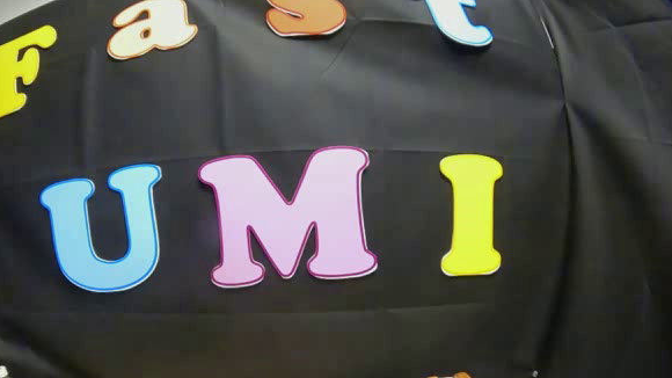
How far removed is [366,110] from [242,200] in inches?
14.30

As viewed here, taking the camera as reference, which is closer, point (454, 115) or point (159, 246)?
point (159, 246)

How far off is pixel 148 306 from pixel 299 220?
41.3 centimetres

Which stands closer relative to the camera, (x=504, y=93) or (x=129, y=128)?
(x=129, y=128)

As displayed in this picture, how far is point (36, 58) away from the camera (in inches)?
31.94

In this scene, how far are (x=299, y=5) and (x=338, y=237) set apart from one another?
0.693 m

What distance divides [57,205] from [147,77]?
432 millimetres

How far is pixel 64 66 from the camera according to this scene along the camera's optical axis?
0.814 m

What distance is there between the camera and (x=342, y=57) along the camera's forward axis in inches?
34.48

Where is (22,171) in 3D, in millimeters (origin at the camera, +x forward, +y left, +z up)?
(760, 799, 116)

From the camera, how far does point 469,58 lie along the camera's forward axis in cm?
91.1

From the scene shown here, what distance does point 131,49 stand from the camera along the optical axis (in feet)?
2.739

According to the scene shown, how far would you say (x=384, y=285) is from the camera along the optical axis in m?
0.804

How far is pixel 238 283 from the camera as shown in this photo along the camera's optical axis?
2.535 feet

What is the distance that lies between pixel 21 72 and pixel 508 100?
1335 millimetres

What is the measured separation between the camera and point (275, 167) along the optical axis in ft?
2.677

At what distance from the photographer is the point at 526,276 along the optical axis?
2.782 feet

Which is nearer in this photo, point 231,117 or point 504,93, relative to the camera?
point 231,117

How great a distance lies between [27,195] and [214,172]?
52.2 centimetres

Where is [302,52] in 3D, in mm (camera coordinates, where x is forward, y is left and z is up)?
(868, 58, 382)

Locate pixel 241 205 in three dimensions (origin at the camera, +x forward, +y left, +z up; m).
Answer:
(0.797, 0.200, -0.039)
